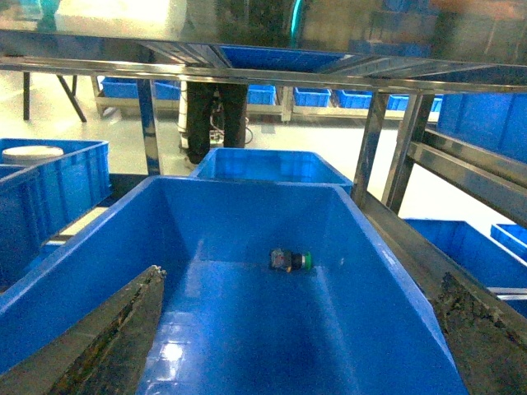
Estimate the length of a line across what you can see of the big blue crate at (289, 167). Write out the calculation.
Real span ≈ 34.1 cm
Opposite edges: (202, 159), (341, 173)
Span in pixels = √((341 − 202)² + (173 − 159)²) = 140 px
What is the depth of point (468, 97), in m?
0.916
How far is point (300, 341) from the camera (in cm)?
46.7
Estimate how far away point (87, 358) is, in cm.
6.5
